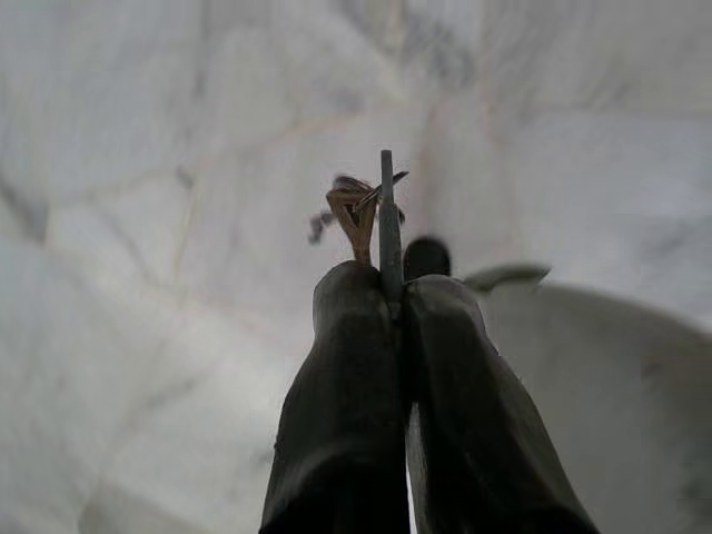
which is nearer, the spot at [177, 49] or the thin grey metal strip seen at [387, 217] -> thin grey metal strip seen at [387, 217]
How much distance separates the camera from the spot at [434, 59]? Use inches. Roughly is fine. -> 25
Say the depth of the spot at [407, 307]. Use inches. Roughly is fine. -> 3
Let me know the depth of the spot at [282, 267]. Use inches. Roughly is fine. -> 26
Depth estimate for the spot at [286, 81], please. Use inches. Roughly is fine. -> 25
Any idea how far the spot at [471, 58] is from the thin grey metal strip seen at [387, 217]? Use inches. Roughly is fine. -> 23
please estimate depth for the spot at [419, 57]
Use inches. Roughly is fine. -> 25
